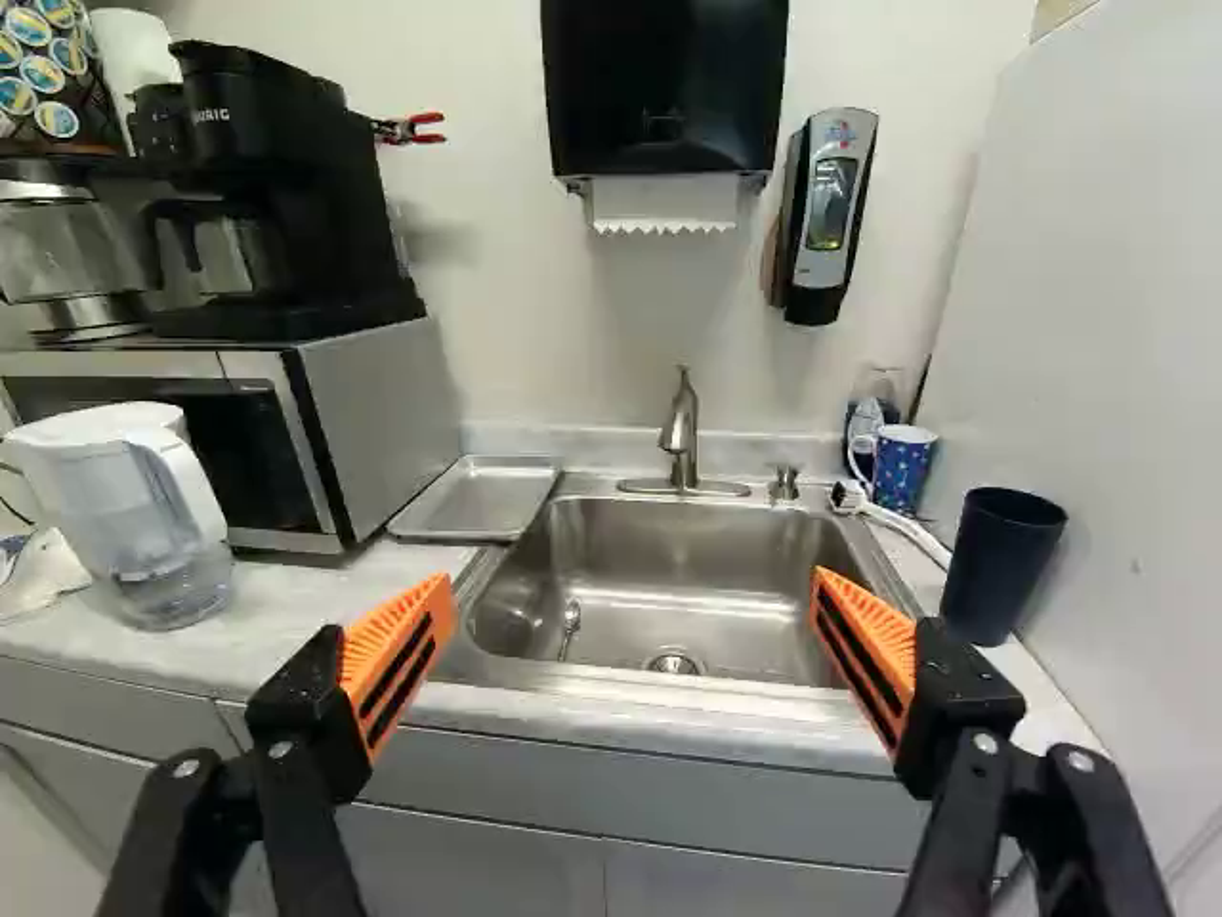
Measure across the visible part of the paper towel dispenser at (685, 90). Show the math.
Actual size ~ 28.6 cm
Endpoints: (547, 90), (781, 90)
Size in the image = 781 - 547 = 234 px
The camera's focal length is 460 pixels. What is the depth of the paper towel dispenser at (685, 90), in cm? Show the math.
Distance = focal length * actual size / size in the image = 460 * 28.6 / 234 = 56.2 cm
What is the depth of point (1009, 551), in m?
0.46
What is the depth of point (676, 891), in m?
0.56
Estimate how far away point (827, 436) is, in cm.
90.7
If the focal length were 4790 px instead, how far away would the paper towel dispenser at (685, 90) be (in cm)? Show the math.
Distance = focal length * actual size / size in the image = 4790 * 28.6 / 234 = 585.4 cm
